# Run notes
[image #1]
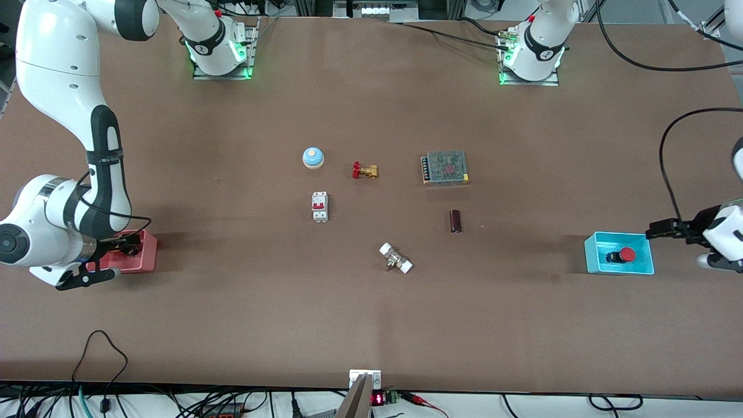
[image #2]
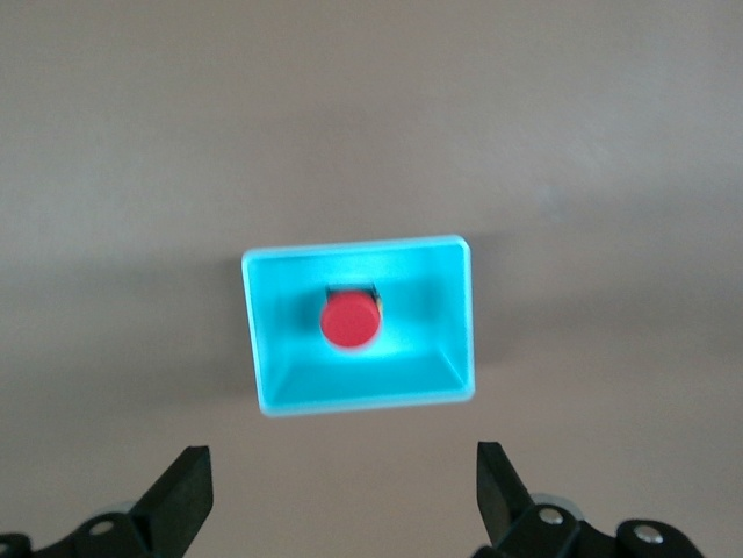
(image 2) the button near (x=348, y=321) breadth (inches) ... 1.4
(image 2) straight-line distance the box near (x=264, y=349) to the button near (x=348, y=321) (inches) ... 2.6
